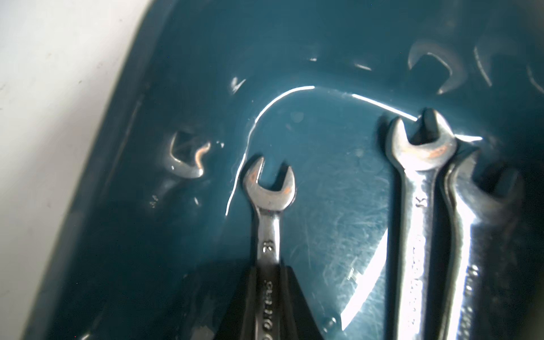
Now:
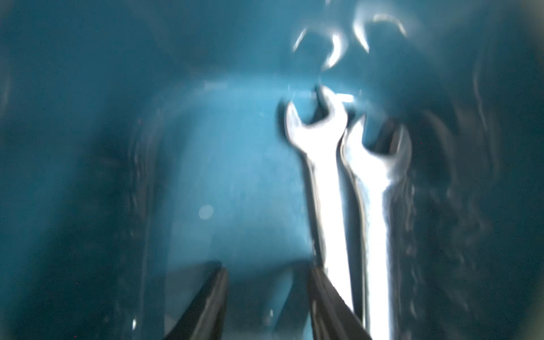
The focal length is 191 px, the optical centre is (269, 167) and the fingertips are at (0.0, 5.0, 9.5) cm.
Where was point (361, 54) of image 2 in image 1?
[481, 88]
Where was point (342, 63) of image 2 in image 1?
[458, 91]
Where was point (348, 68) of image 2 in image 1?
[464, 99]
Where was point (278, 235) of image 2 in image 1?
[355, 245]
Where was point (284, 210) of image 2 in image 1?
[367, 221]
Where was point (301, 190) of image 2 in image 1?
[388, 206]
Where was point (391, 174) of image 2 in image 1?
[496, 217]
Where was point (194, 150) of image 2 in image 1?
[291, 139]
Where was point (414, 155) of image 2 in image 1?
[524, 204]
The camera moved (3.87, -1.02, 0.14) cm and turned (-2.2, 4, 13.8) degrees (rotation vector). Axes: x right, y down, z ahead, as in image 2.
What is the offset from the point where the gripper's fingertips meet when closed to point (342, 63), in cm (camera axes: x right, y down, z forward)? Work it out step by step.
Same point in image 1: (458, 91)
Lens distortion: small
Corrected for the turn = (458, 91) rotated by (2.2, -4, -13.8) degrees = (414, 47)
Disparity in x = 414 - 342 = 72 px
Pixels from centre = 414 - 269 = 145 px
Depth = (focal length × move right - pixels from centre × move ahead) / disparity = (191 × 3.87 - 145 × 0.14) / 72 = (739.17 - 20.3) / 72 = 718.87 / 72 = 10.0 cm
Right of the camera ≈ 3.8 cm
Down from the camera ≈ -5.1 cm
From the fingertips = (right, down, depth) - fingertips = (3.8, -5.1, 10.0) - (0.0, 5.0, 9.5) = (3.8, -10.1, 0.5) cm
Is that point where the fingertips would close? no
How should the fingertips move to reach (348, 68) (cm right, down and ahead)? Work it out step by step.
Same point in image 1: (464, 99)
Lens distortion: small
Corrected for the turn = (464, 99) rotated by (2.2, -4, -13.8) degrees = (421, 54)
Disparity in x = 421 - 348 = 73 px
Pixels from centre = 421 - 269 = 152 px
Depth = (focal length × move right - pixels from centre × move ahead) / disparity = (191 × 3.87 - 152 × 0.14) / 73 = (739.17 - 21.28) / 73 = 717.89 / 73 = 9.8 cm
Right of the camera ≈ 4.1 cm
Down from the camera ≈ -4.7 cm
From the fingertips = (right, down, depth) - fingertips = (4.1, -4.7, 9.8) - (0.0, 5.0, 9.5) = (4.1, -9.7, 0.3) cm
Is that point where the fingertips would close? no
